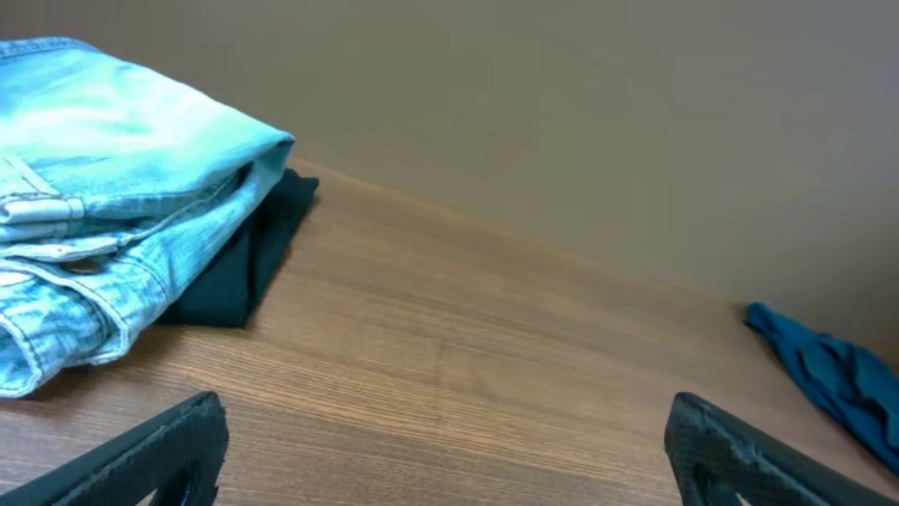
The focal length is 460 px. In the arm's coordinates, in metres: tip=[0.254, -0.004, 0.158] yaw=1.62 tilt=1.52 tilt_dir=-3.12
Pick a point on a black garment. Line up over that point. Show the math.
Black garment: pixel (219, 300)
Spot straight below the gripper: below the picture
Offset right in the picture ≈ -0.103 m
Offset up in the picture ≈ 0.182 m
Picture right, in the arm's axes = (cos(yaw), sin(yaw)) = (cos(1.62), sin(1.62)) = (-0.049, 0.999)
Picture up, in the arm's axes = (-sin(yaw), cos(yaw)) = (-0.999, -0.049)
Move = offset right × picture right + offset up × picture up = -0.103 × (-0.049, 0.999) + 0.182 × (-0.999, -0.049) = (-0.177, -0.112) m
New position = tip + move = (0.254, -0.004) + (-0.177, -0.112) = (0.077, -0.116) m
Distance to move = √((-0.177)² + (-0.112)²) = 0.209 m
Lined up before the move (within 0.02 m)? 0.209 ≥ 0.02, so no
